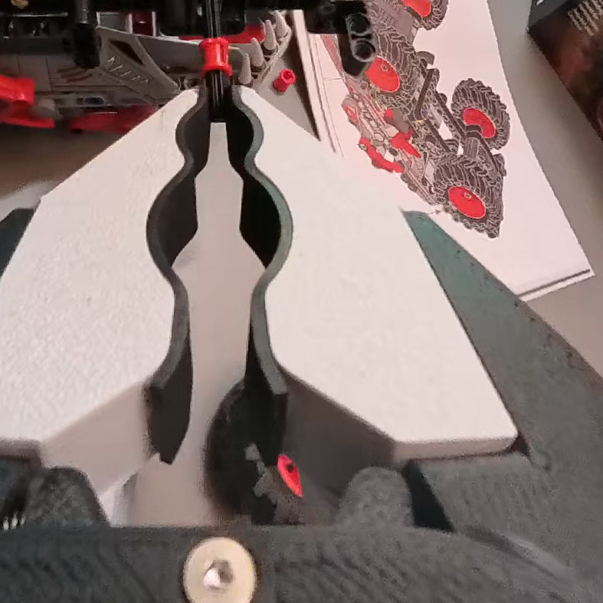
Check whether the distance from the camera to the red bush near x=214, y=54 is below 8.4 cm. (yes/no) no
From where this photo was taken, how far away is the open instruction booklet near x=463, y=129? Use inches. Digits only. 12.1
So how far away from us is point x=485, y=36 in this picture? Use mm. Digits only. 318
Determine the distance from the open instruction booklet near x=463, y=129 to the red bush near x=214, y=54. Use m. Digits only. 0.205
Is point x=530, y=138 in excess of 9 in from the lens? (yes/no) yes
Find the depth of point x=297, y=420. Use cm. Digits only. 7.7
